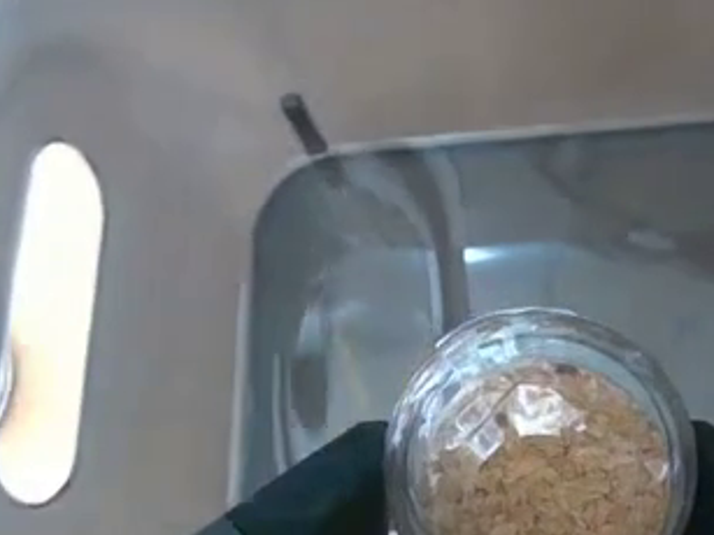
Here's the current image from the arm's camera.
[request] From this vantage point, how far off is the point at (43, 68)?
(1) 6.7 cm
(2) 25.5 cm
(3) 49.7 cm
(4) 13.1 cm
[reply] 4
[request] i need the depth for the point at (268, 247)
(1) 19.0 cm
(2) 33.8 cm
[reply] 1
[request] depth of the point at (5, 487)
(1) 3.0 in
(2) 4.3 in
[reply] 2
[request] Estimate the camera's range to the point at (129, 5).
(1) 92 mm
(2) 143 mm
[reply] 2
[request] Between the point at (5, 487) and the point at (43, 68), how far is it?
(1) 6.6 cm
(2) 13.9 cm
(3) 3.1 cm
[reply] 1
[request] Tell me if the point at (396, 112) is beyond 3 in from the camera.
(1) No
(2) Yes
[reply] 2
